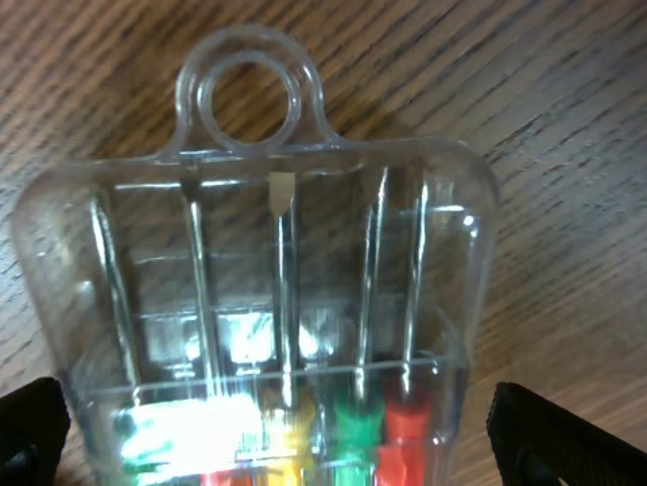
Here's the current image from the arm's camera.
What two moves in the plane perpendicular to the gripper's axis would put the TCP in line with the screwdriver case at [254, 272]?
5 mm left, 29 mm up

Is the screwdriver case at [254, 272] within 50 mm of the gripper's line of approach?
yes

